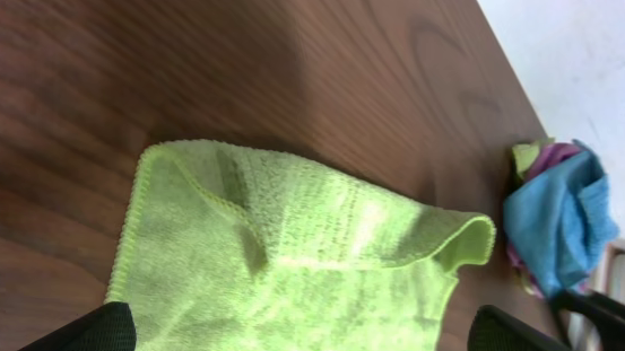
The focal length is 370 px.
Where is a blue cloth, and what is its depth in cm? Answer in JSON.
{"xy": [560, 226], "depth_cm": 42.2}
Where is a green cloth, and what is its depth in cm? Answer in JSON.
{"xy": [284, 275], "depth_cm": 21.5}
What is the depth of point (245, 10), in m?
0.190
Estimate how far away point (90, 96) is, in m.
0.144
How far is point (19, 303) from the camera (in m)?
0.132
